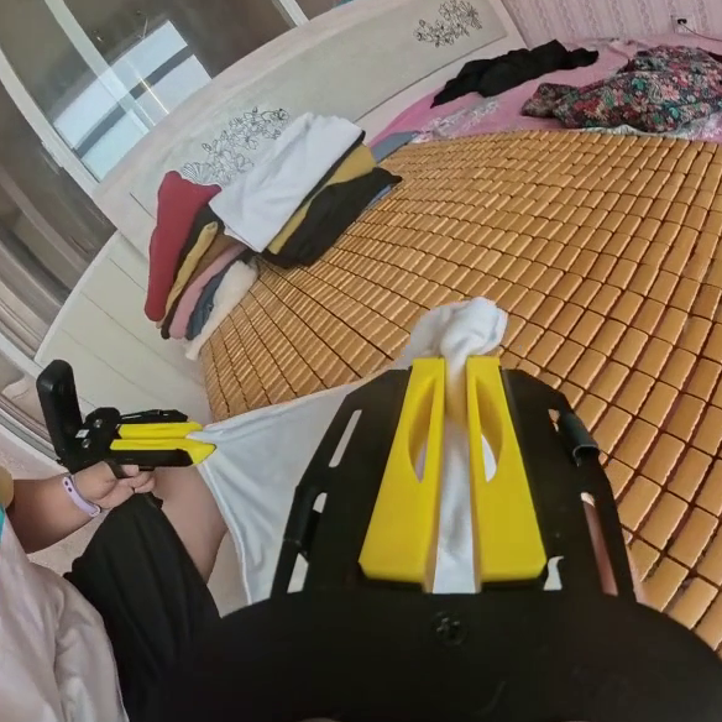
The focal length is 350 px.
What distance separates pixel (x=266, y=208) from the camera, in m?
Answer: Depth: 0.645 meters.
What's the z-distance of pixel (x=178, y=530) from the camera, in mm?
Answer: I'd estimate 489 millimeters.
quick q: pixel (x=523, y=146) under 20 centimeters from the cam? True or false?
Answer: false
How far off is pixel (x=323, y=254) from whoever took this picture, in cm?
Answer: It's about 73.2 centimeters away.
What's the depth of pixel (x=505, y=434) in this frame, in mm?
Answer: Somewhere near 79 millimeters.
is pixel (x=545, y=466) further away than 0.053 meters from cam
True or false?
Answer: true
